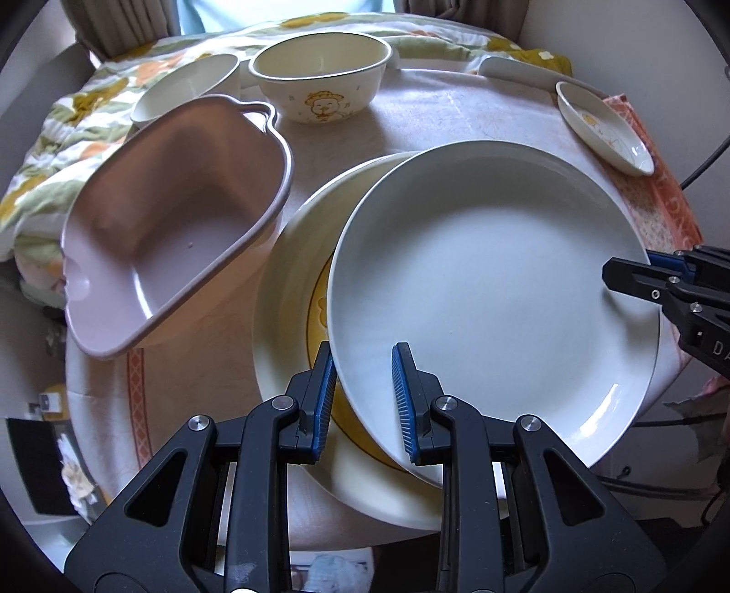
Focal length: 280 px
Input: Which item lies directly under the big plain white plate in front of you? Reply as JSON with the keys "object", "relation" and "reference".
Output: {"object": "cream plate with a yellow center", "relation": "under", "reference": "plain white plate"}
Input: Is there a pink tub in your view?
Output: Yes, there is.
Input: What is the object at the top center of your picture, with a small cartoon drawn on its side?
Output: It is a cream-colored bowl.
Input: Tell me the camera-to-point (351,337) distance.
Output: 0.110 meters
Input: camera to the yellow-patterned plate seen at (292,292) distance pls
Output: 0.126 meters
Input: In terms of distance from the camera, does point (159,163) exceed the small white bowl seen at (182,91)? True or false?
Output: false
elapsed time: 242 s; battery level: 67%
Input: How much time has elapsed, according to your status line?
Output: The elapsed time is 242 s.
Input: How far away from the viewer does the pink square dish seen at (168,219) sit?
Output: 0.172 meters
